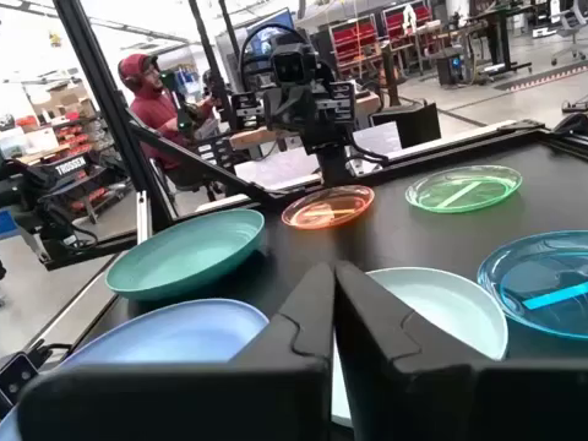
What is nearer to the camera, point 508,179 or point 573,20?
point 508,179

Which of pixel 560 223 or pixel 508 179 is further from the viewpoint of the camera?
pixel 508 179

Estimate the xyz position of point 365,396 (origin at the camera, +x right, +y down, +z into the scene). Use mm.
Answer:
(14, 34, 78)

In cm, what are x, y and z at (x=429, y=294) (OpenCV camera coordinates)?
(13.1, 7.2, 38.3)

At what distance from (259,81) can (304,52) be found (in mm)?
84

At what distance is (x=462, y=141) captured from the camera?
2.515ft

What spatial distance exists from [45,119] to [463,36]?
481.7 centimetres

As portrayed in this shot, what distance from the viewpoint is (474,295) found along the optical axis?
1.155 feet

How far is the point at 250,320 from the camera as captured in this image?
14.74 inches

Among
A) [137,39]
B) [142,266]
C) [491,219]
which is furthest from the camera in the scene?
[137,39]

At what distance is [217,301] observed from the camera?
40.9 cm

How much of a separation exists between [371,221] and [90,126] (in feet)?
15.244

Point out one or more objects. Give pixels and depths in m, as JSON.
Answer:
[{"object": "table", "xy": [442, 255], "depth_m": 0.449}]

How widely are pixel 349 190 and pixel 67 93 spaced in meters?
4.772

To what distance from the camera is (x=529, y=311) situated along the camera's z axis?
33.1cm

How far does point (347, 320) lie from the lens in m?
0.087

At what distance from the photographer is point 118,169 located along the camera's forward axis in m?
0.910

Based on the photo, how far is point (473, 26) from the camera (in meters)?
4.635
